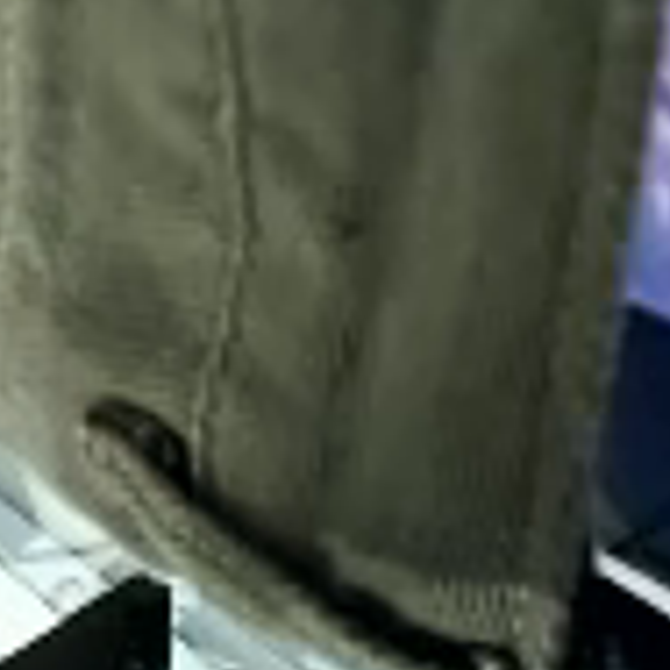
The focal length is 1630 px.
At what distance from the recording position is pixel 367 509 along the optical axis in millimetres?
150

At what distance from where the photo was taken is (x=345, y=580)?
154 millimetres

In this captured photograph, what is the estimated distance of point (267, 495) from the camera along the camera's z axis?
0.16m

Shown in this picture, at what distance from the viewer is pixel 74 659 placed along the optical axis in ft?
0.51

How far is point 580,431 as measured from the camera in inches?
5.27

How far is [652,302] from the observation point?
174 mm

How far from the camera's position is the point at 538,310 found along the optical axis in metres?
0.13
